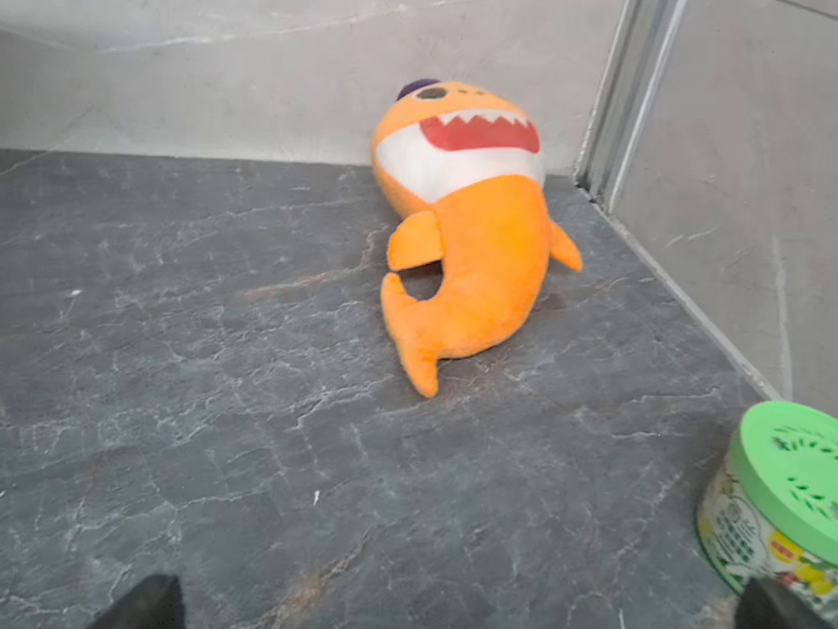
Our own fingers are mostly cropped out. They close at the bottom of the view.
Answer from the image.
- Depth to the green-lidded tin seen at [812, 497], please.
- Close to 8.6 inches.
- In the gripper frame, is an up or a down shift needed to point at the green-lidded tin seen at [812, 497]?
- Go down.
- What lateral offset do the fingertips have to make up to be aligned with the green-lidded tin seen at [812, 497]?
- From here, 4.9 inches right.
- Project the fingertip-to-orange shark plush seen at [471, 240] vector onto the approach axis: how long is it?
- Still 9.4 inches.
